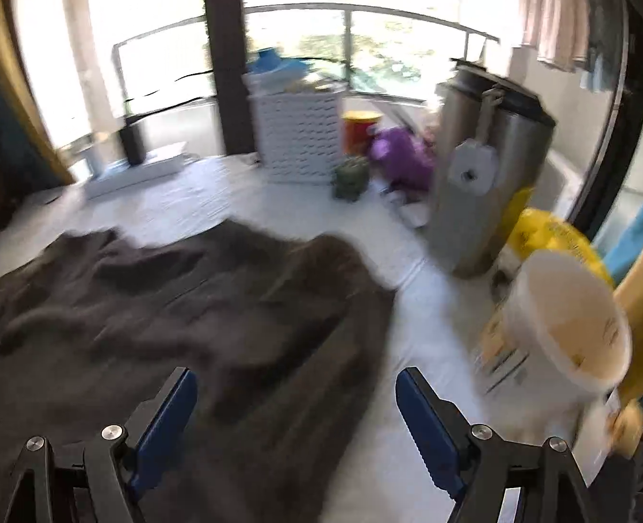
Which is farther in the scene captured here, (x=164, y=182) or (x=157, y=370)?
(x=164, y=182)

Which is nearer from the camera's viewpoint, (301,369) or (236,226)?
(301,369)

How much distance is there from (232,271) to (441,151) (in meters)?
0.19

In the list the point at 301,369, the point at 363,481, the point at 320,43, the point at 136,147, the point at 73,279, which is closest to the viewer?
the point at 363,481

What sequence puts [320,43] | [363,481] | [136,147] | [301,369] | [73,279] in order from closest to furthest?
[363,481]
[301,369]
[73,279]
[136,147]
[320,43]

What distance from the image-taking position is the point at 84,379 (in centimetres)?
16.3

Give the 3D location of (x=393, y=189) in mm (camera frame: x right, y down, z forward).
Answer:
(82, -82, 319)

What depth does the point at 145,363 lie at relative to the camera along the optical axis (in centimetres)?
17.8

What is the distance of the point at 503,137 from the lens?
0.14m

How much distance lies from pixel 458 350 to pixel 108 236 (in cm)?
37.1

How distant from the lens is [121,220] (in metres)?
0.32

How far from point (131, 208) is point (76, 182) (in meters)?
0.27

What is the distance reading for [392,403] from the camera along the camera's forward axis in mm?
165

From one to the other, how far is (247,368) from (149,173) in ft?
1.24

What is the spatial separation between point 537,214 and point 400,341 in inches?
8.01

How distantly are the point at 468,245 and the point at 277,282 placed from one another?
0.482 feet

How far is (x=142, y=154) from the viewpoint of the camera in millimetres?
382

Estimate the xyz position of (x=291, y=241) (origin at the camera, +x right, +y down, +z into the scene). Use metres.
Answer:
(-0.026, -0.018, 0.260)

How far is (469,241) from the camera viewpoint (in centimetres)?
19.8

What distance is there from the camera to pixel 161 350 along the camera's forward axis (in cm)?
18.5

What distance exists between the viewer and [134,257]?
9.63 inches

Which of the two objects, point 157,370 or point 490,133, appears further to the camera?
point 157,370

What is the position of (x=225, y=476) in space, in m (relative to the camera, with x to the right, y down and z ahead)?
(-0.052, 0.119, 0.125)
